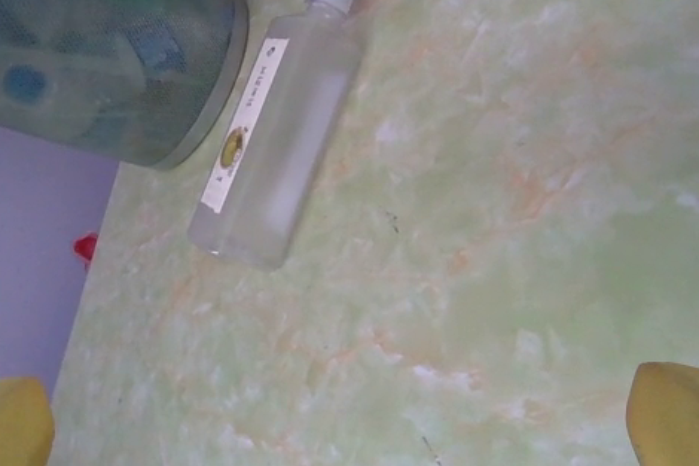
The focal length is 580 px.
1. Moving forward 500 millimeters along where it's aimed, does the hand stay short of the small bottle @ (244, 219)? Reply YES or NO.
NO
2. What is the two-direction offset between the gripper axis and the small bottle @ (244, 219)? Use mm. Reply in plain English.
The alignment correction needed for the small bottle @ (244, 219) in the gripper's frame is 55 millimeters to the left and 114 millimeters down.
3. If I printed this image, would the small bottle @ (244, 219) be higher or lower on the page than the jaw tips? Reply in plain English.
In the image, the small bottle @ (244, 219) appears higher than the jaw tips.
